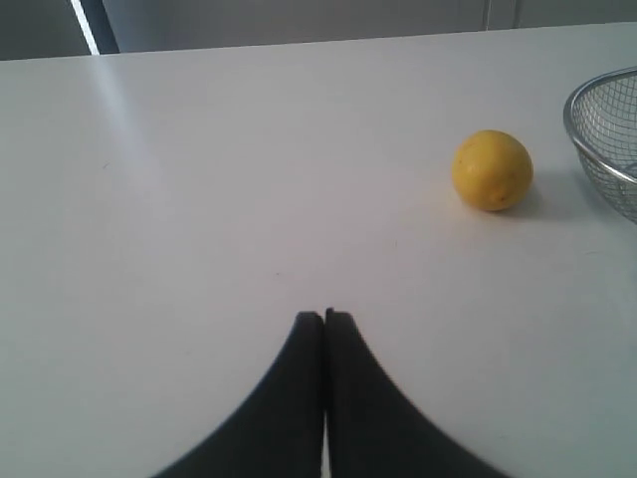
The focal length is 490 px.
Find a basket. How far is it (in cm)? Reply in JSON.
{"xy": [600, 110], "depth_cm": 39.6}
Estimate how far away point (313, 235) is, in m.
0.37
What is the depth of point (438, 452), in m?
0.06
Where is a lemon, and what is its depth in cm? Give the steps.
Pixel: (492, 169)
Edges: (479, 208), (504, 134)
Apparent size = √((504 - 479)² + (208 - 134)²) = 78 px
Real size ≈ 5.7 cm
Distance from the camera = focal length × real size / apparent size = 490 × 5.7 / 78 = 35.8 cm
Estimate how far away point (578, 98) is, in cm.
37.2
